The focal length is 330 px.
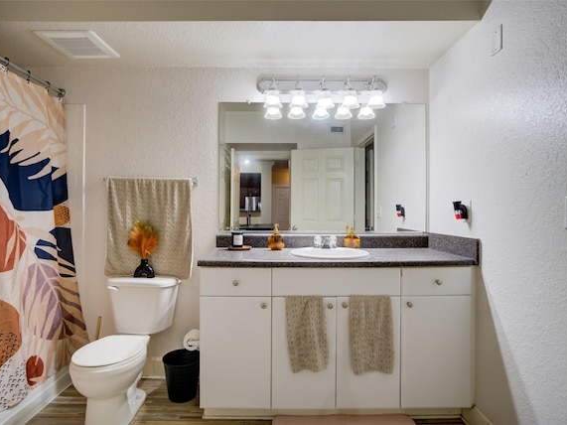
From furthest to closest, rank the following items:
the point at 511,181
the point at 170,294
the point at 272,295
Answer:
the point at 170,294
the point at 272,295
the point at 511,181

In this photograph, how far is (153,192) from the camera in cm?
218

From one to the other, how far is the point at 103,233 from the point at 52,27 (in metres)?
1.24

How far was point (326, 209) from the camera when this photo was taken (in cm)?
230

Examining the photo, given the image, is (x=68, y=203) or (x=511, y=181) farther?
(x=68, y=203)

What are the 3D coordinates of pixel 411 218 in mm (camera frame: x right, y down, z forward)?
(892, 45, 2312)

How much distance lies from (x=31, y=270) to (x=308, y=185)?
1736mm

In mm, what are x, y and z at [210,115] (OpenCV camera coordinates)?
(-506, -665, 2259)

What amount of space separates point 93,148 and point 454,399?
2677 mm

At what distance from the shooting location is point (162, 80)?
2.24 meters

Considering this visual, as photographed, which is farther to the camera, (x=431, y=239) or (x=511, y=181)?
(x=431, y=239)

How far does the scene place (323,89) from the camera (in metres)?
2.23

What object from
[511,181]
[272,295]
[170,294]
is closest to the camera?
[511,181]

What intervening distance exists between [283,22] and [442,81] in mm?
1092

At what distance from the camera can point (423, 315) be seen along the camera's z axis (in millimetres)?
1764

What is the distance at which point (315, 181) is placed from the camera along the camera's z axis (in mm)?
2290

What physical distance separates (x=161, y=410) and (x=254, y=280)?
0.96m

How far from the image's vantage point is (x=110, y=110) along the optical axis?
2241 millimetres

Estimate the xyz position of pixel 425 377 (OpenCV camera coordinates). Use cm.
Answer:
(75, 88, 177)

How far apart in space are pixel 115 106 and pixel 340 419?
2.38 m

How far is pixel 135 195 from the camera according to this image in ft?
7.16

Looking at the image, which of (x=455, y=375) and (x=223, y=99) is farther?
(x=223, y=99)

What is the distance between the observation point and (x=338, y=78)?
2259 mm
